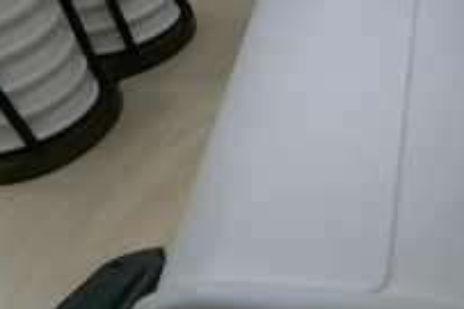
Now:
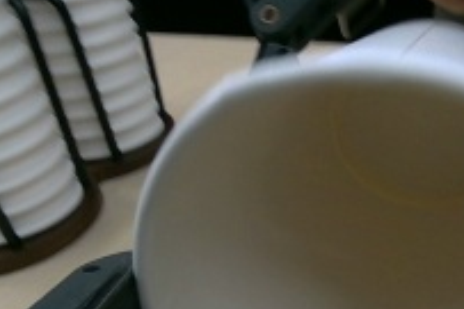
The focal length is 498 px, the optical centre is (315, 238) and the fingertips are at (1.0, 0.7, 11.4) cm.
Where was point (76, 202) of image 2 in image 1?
[94, 101]
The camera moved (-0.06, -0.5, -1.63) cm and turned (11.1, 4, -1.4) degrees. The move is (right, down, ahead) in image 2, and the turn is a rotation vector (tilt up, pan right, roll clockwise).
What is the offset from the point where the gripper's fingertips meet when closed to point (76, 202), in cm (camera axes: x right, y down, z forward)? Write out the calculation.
Match in image 1: (94, 101)
Lens distortion: small
Corrected for the turn = (94, 101) rotated by (-11.1, -4, 1.4) degrees = (62, 192)
Parallax in x = 62 - 76 = -14 px
Pixels from centre = 62 - 315 = -253 px
Depth = (focal length * move right - pixels from centre * move ahead) / parallax = (498 * (-0.06) - (-253) * (-1.63)) / (-14) = (-29.88 - 412.39) / (-14) = -442.27 / (-14) = 31.6 cm
Right of the camera = (x - centre x) * depth / focal length = (76 - 315) * 31.6 / 498 = -15.2 cm
Down from the camera = (y - centre y) * depth / focal length = (202 - 238) * 31.6 / 498 = -2.3 cm
Offset = (right, down, depth) - fingertips = (-15.2, -2.3, 31.6) - (1.0, 0.7, 11.4) = (-16.2, -3.0, 20.2) cm
Would closing now pinch that exact spot? no
